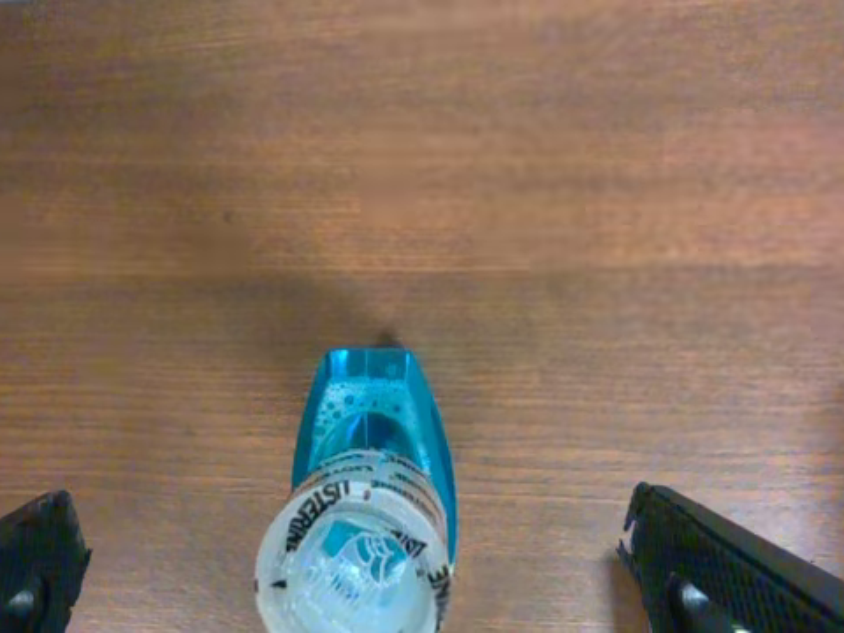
Query: How far would the fingers have to move in a straight line to touch the teal Listerine mouthwash bottle? [cm]
Result: 0.7 cm
